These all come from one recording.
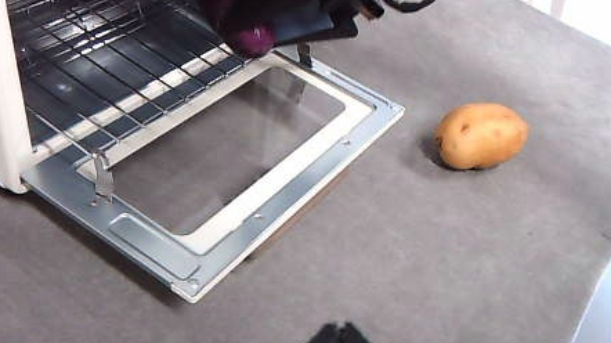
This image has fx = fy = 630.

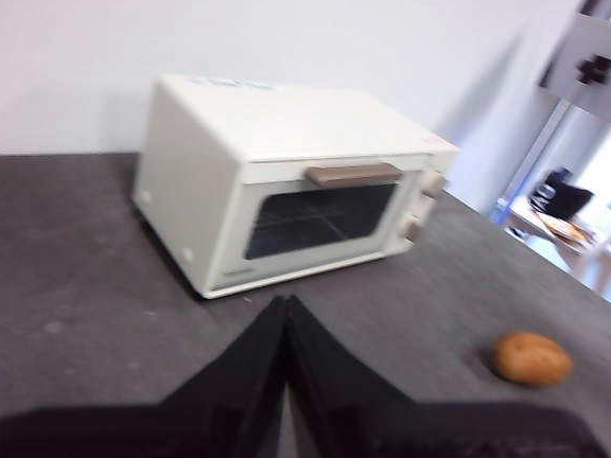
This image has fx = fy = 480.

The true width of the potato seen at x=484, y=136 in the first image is 6.2 cm.
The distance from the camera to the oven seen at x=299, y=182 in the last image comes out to 49.9 cm.
